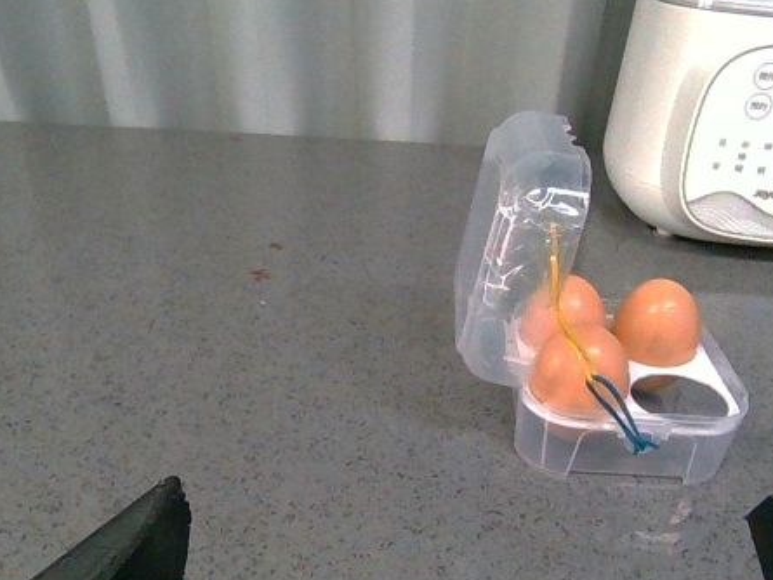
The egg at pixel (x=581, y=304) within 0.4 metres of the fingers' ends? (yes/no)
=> Yes.
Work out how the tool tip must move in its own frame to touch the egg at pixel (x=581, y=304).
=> Right 0.072 metres, then down 0.072 metres, then forward 0.216 metres.
